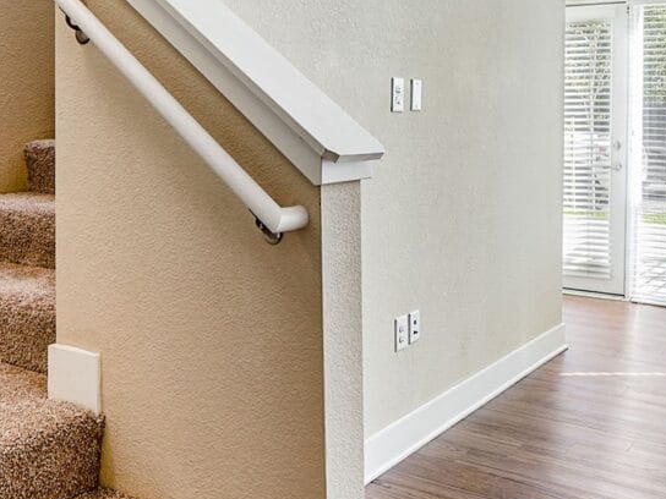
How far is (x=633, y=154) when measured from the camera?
17.1 feet

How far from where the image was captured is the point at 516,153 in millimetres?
3601

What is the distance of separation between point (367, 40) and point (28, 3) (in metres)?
1.15

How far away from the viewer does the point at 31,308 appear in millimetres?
2033

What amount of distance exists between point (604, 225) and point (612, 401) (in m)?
2.10

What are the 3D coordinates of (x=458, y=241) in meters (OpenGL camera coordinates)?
(0.50, 0.04, -3.21)

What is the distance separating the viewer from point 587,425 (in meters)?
3.31

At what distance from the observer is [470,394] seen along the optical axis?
342 cm

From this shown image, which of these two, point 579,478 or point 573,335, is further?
point 573,335

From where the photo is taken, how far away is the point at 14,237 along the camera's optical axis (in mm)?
2439

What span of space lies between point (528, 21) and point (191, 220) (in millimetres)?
2539

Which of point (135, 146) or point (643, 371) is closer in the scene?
point (135, 146)

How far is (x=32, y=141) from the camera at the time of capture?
279 cm

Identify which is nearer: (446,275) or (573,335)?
(446,275)

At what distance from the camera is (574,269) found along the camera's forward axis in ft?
18.4

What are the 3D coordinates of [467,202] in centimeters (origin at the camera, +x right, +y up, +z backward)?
(54, 20, -324)

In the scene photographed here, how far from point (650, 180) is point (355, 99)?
332cm

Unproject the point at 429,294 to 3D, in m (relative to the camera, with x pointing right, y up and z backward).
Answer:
(0.36, -0.15, -3.05)

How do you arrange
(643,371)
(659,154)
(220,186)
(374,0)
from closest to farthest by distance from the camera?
(220,186)
(374,0)
(643,371)
(659,154)

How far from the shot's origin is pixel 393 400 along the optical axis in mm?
2955

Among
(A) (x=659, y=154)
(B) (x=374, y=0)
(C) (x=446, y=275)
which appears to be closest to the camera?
(B) (x=374, y=0)

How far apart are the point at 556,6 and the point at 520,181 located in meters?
0.96

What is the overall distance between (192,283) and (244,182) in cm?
28
